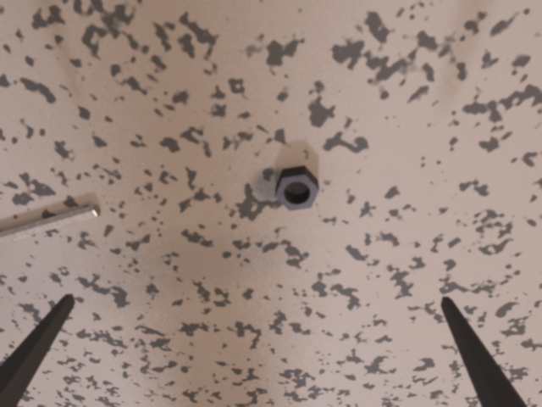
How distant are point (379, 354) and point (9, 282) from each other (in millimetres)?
163

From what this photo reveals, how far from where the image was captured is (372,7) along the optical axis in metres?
0.112

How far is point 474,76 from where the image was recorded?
12.0 cm

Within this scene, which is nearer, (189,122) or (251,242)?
(189,122)

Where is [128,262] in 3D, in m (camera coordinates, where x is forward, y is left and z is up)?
(0.164, 0.056, -0.023)

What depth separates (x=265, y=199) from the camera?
0.478ft

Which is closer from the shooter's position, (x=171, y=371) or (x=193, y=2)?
(x=193, y=2)

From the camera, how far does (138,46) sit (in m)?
0.120

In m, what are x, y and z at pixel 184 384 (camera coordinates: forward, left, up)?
(0.205, 0.043, -0.090)

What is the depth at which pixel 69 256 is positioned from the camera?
0.164 meters

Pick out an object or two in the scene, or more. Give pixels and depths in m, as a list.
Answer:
- nut (296, 198): 0.141 m

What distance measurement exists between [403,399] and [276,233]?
0.118 meters

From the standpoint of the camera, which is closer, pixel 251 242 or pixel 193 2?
pixel 193 2

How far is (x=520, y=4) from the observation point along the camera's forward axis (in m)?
0.110

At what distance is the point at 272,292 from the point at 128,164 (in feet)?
0.247

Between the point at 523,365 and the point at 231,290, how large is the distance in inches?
5.39

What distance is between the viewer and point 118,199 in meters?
0.148

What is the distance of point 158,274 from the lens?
16.7cm
